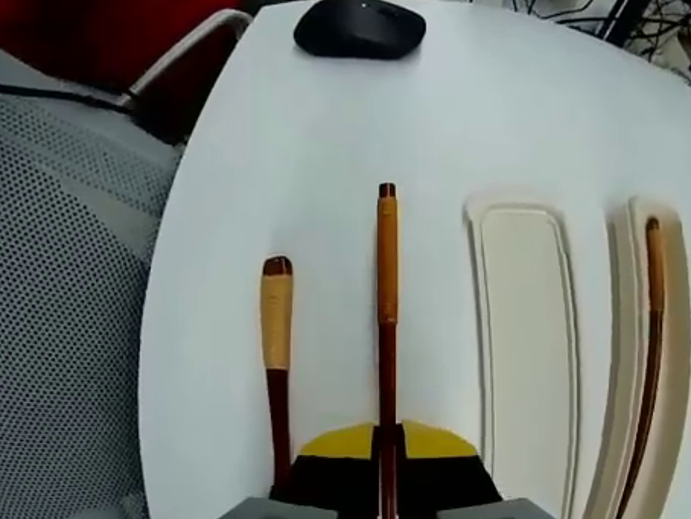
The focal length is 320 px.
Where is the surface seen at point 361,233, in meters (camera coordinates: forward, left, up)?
(0.163, -0.008, 0.013)

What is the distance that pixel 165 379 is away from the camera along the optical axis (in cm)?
15.5

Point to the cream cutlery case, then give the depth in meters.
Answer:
[525,337], 0.137 meters

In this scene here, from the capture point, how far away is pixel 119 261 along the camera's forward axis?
173mm

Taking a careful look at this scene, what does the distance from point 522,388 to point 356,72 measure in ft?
0.73

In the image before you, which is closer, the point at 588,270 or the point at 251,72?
the point at 588,270

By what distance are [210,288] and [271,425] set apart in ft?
0.26

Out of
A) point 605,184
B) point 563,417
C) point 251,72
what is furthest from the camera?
point 251,72

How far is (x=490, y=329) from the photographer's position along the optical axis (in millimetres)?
141

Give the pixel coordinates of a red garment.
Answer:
(92, 2)

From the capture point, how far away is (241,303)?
0.529ft

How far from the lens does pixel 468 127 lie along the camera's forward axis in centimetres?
17.5

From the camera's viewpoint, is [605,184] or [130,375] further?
[130,375]

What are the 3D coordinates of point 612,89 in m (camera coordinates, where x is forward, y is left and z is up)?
(0.177, -0.223, 0.156)

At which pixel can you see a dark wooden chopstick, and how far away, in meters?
(387, 291), 0.128 meters

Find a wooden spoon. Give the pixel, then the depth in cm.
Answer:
(277, 359), 14.6 cm

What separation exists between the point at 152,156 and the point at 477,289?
0.722 ft

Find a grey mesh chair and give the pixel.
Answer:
[15, 276]

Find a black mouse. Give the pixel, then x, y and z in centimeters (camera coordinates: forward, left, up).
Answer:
(359, 26), at (18.5, -0.5, 16.5)

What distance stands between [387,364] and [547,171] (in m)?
0.15

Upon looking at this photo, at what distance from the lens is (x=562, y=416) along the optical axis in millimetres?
122

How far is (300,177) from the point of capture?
0.584 ft

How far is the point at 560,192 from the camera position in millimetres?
156
